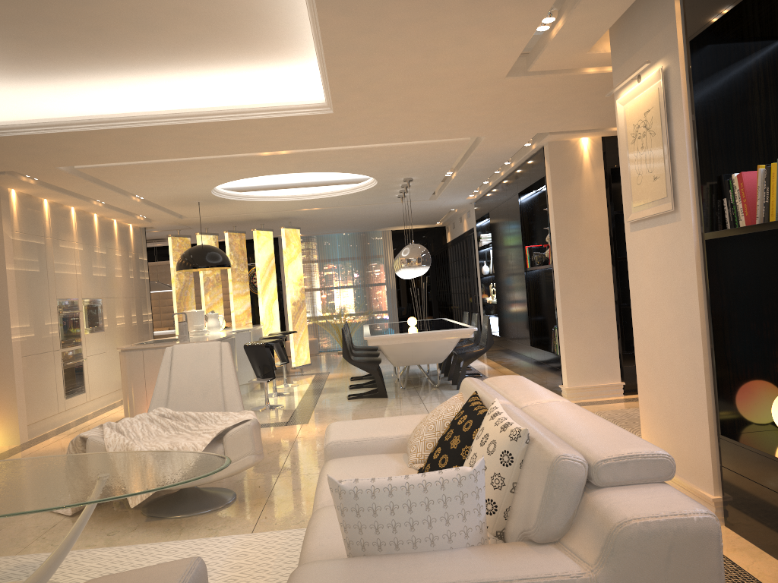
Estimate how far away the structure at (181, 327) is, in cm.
768.9
